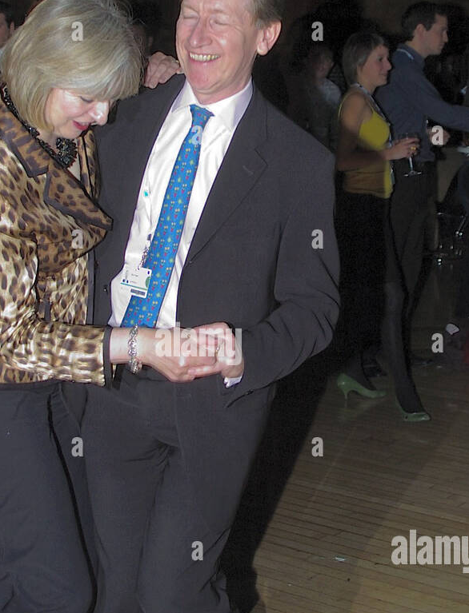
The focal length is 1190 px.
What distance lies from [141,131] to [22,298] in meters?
0.52

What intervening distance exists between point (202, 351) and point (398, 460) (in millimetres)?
3031

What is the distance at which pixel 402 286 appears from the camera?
18.0ft

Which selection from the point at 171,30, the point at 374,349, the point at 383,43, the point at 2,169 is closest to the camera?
the point at 2,169

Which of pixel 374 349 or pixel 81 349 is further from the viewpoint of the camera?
pixel 374 349

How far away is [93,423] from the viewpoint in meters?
2.35

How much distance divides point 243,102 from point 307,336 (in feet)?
1.59

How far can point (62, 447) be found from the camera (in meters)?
2.35

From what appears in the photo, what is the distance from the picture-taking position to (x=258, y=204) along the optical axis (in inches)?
90.9

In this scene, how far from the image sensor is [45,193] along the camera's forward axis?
2.11 m

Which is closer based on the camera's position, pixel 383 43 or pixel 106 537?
pixel 106 537

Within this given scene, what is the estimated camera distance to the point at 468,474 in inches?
189

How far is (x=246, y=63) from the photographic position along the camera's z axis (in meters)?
2.32

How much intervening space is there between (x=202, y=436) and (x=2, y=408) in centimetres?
39

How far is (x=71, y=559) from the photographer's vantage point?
7.37 ft

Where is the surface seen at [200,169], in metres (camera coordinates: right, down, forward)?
(-0.07, -0.27, 2.36)

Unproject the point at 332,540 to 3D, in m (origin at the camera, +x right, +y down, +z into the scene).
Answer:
(0.34, 0.81, 4.08)

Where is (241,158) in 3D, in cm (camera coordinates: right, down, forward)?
(1, -28, 230)

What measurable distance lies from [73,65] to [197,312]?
0.53 m

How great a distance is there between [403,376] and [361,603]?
206cm

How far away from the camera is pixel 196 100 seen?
7.81ft

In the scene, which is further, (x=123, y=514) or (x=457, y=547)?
(x=457, y=547)

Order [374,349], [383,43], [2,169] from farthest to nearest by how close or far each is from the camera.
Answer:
[374,349] → [383,43] → [2,169]
